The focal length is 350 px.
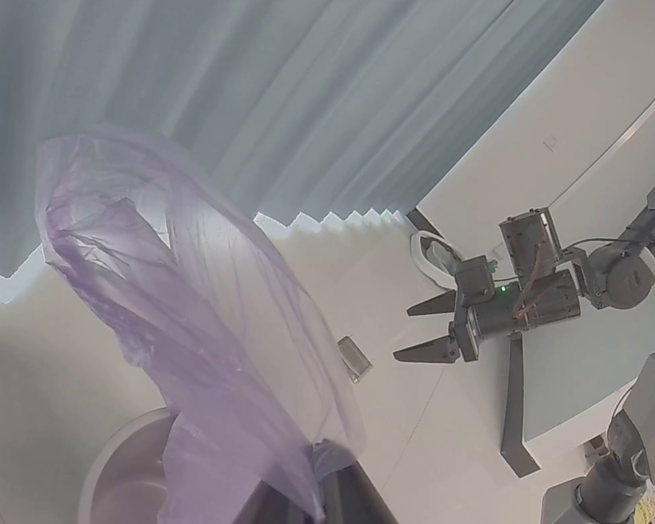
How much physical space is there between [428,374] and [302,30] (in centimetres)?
107.8

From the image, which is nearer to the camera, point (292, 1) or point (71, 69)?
point (71, 69)

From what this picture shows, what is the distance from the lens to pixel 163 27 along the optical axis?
40.4cm

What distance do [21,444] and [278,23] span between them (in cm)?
77.7

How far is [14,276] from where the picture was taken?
0.480 meters

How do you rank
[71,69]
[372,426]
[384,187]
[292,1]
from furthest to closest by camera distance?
[384,187], [372,426], [292,1], [71,69]

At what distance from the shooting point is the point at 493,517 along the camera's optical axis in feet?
2.740

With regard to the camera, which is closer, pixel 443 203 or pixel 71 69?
pixel 71 69

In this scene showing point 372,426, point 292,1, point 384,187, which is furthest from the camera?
point 384,187

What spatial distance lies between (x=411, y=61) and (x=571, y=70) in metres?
1.554

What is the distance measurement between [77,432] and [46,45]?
516 mm

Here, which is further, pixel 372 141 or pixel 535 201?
pixel 535 201

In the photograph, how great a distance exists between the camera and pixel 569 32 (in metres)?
1.498

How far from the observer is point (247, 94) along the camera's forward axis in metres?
0.603

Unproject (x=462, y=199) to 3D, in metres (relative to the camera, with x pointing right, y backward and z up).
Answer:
(0.853, -2.100, 0.396)

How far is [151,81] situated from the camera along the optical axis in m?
0.448

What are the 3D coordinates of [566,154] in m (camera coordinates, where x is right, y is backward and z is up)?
(1.410, -1.764, 0.632)

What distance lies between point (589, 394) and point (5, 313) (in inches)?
63.37

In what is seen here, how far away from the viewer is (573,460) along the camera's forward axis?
149.8 centimetres

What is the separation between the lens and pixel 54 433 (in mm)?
381

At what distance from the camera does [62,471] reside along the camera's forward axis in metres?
0.355

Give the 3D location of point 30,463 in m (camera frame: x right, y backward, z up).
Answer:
(-0.406, -0.331, -0.278)

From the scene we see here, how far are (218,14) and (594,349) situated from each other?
1.646 metres
